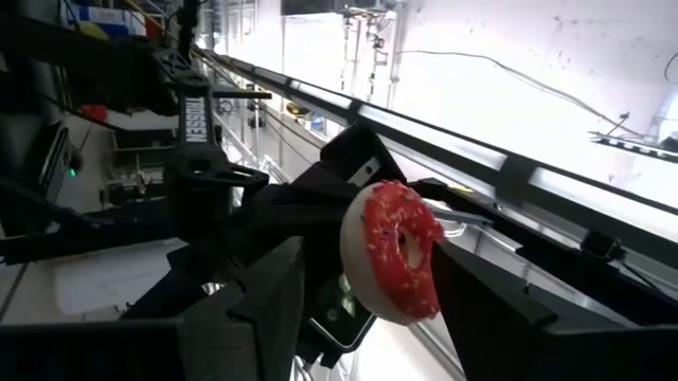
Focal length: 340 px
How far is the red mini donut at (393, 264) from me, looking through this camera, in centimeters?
11.0
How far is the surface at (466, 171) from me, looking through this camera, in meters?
1.101
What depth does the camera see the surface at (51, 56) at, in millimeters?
423
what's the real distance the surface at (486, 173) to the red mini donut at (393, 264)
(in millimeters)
1003
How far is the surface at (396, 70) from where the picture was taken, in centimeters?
291.0
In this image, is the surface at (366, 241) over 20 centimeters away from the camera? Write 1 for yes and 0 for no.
0
